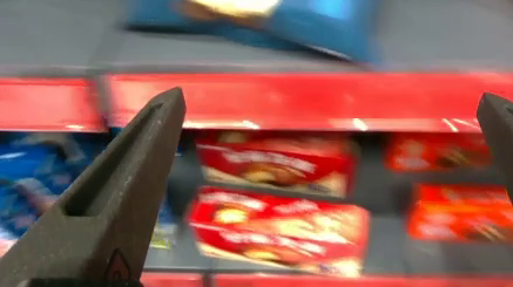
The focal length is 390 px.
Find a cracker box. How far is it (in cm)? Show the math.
Position in the image: (302, 234)
Edges: (189, 220), (365, 242)
Apparent span = sqrt((365 - 189)^2 + (242 - 220)^2) = 177 px
Real span ≈ 23.0 cm
Depth = focal length * real span / apparent span = 390 * 23.0 / 177 = 50.7 cm
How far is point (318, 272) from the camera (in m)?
0.550
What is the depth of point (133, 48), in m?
0.278
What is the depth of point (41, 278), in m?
0.060
